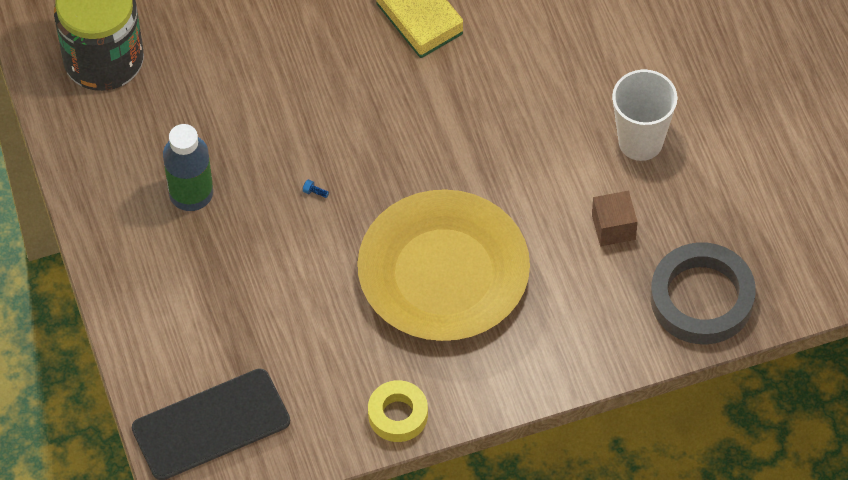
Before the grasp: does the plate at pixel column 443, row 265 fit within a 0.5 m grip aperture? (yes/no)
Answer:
yes
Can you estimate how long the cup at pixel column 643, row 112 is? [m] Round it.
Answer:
Roughly 0.1 m at its longest.
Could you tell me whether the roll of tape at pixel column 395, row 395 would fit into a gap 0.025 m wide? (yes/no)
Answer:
no
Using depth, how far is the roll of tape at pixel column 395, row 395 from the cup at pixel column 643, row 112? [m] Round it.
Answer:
It comes to 0.4 m.
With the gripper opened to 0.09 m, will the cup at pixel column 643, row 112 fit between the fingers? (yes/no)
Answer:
yes
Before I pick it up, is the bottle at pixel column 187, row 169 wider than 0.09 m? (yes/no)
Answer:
no
